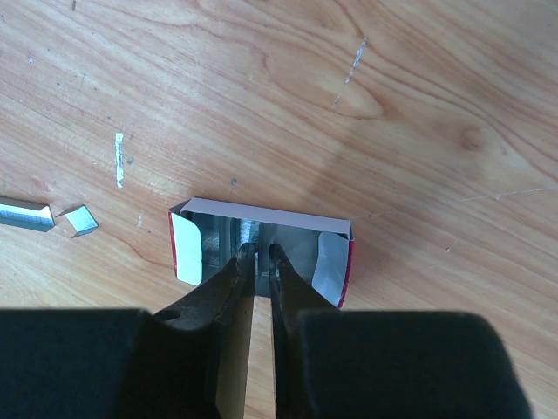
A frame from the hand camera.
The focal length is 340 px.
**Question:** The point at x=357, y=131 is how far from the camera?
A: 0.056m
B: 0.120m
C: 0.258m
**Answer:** B

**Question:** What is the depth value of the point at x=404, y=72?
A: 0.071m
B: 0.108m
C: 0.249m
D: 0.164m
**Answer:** B

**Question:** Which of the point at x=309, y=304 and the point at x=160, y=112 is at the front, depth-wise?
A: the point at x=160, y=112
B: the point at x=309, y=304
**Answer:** B

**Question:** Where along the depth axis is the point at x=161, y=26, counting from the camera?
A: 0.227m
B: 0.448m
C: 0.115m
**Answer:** C

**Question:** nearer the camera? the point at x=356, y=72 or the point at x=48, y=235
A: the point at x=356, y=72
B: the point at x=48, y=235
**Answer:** A

